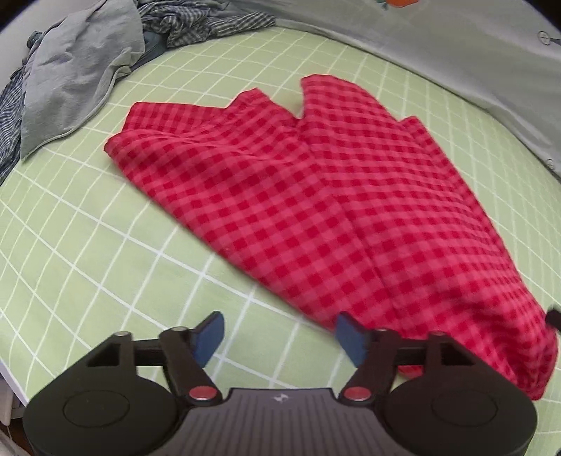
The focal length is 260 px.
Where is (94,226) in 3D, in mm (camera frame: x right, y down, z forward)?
(-175, -24, 171)

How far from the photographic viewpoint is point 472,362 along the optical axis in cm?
6.7

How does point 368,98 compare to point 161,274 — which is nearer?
point 161,274

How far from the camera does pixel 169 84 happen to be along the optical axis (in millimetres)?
243

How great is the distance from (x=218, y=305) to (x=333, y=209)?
0.369 feet

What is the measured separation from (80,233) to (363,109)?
309mm

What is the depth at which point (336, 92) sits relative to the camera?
0.791ft

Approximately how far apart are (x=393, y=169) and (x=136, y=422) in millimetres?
254

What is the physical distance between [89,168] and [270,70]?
252 mm

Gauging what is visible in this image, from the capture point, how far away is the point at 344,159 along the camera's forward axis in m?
0.217

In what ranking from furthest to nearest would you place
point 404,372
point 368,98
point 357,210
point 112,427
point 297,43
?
point 297,43
point 368,98
point 357,210
point 404,372
point 112,427

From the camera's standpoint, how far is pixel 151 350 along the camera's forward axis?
0.257ft

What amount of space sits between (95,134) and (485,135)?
22.71 inches

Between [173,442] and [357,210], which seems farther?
[357,210]

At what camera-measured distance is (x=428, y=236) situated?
18.7cm

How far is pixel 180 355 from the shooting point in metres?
0.075

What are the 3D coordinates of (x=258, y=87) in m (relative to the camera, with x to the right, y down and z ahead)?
(-0.043, -0.197, 0.254)

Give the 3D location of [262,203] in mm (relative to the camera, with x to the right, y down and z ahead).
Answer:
(-25, -39, 194)

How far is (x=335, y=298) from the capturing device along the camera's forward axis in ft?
0.563

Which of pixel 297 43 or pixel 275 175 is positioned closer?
pixel 275 175

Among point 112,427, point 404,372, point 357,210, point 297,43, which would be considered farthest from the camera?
point 297,43

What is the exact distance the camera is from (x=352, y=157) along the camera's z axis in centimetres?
21.9

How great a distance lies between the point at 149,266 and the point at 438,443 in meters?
0.194
